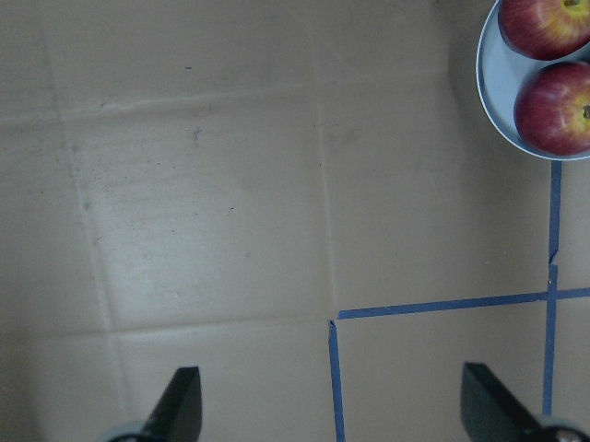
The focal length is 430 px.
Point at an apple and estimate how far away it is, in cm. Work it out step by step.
Pixel: (551, 106)
Edge pixels: (551, 64), (551, 153)
Size in pixels = 153 - 64 = 89 px
Actual size ~ 7.4 cm
Depth = focal length * actual size / size in pixels = 430 * 7.4 / 89 = 35.8 cm
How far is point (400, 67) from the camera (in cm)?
40.6
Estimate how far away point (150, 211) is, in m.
0.440
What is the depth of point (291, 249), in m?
0.448
